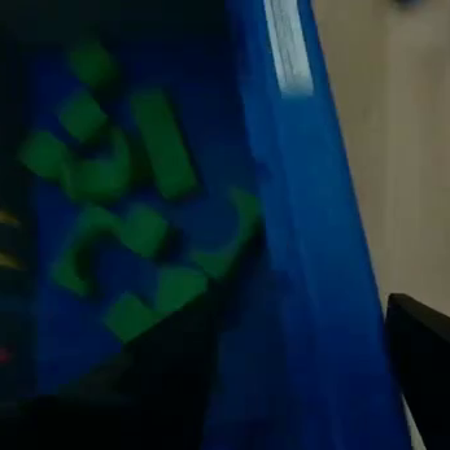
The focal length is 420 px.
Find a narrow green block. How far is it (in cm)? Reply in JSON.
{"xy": [82, 117], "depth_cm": 29.3}
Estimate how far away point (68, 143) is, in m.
0.300
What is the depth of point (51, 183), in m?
0.299
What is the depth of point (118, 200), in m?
0.295
